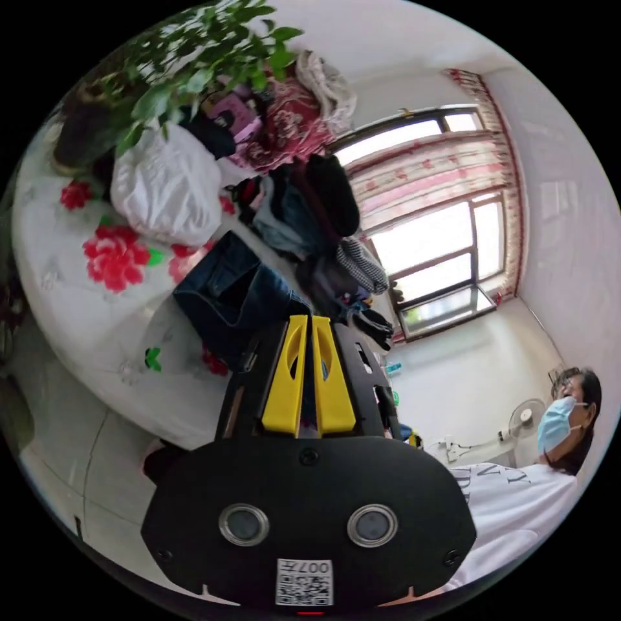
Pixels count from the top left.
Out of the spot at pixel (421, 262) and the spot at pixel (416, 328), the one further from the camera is the spot at pixel (416, 328).
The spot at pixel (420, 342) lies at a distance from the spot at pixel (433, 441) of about 5 ft.
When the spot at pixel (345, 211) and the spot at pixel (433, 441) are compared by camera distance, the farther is the spot at pixel (433, 441).
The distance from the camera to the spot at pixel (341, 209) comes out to 2 ft.
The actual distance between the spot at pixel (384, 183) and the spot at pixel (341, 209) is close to 5 ft.
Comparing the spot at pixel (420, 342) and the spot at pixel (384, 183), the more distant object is the spot at pixel (420, 342).
